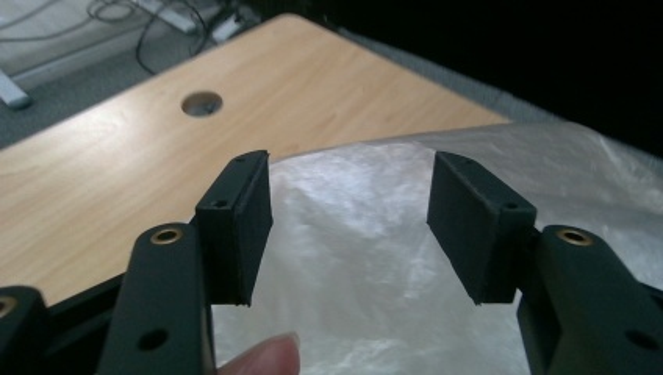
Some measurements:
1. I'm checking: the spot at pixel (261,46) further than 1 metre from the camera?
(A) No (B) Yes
A
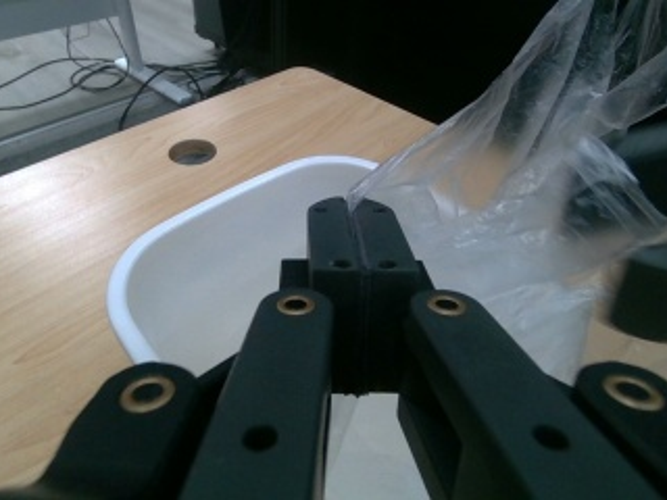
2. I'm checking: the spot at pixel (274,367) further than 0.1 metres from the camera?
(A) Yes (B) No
B
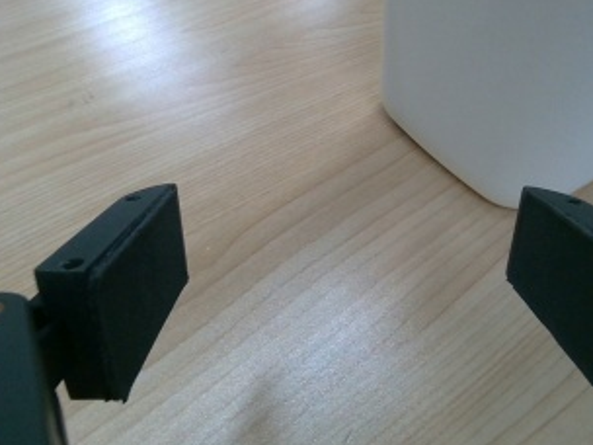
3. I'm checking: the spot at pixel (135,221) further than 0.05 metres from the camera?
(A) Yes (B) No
A
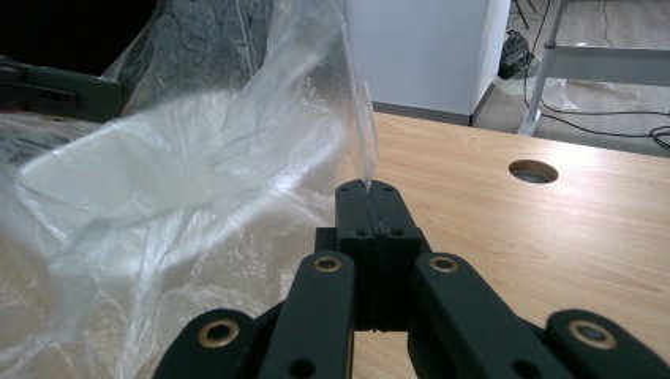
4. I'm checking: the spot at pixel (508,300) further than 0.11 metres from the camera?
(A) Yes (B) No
A
